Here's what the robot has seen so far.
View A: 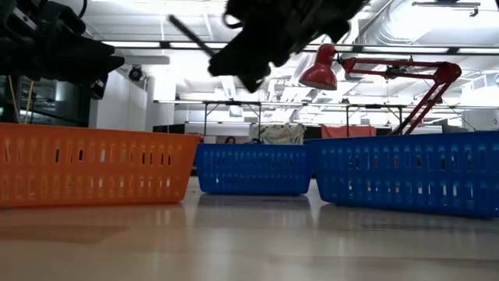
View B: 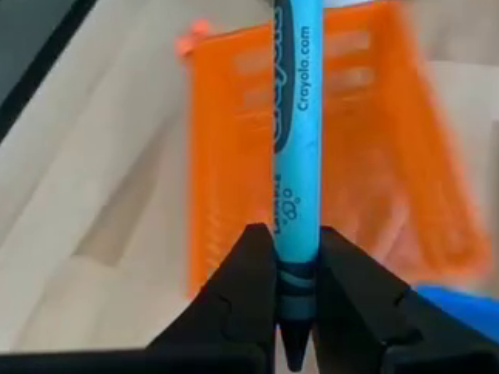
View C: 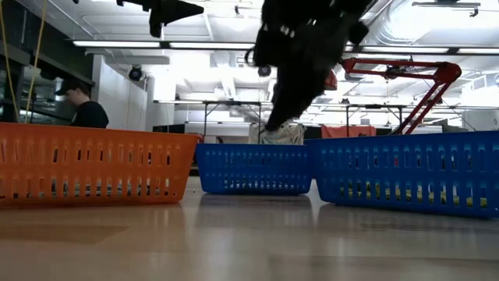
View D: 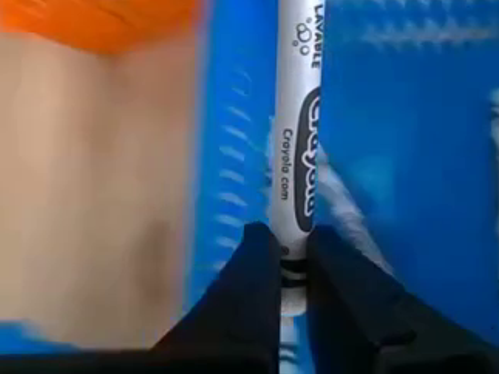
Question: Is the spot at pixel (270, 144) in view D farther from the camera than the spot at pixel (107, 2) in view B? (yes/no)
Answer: No

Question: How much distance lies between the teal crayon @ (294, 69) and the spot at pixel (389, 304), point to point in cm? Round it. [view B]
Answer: 4 cm

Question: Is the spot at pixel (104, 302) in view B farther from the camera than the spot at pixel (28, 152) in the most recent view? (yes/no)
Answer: Yes

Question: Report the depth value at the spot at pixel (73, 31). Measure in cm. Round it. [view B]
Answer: 40 cm

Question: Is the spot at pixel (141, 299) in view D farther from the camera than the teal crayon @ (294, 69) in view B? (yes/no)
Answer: Yes

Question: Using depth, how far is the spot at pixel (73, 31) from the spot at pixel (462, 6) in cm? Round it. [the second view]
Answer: 29 cm

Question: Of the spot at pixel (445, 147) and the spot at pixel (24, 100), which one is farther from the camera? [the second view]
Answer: The spot at pixel (24, 100)

